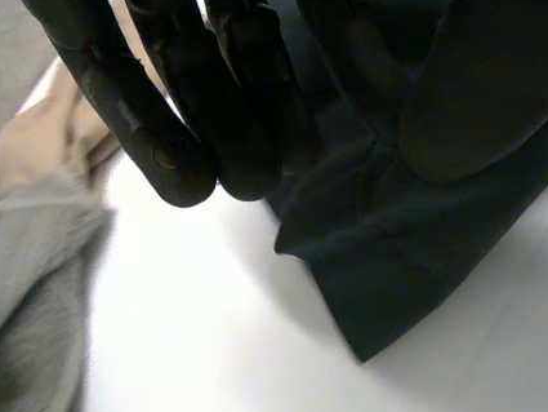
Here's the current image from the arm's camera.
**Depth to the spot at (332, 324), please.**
Approx. 17.8 centimeters

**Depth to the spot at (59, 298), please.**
Approx. 25.8 centimeters

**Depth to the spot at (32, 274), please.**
Approx. 25.6 centimeters

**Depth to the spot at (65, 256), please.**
Approx. 26.8 centimeters

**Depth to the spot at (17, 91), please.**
Approx. 55.1 centimeters

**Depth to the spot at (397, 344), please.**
Approx. 16.0 centimeters

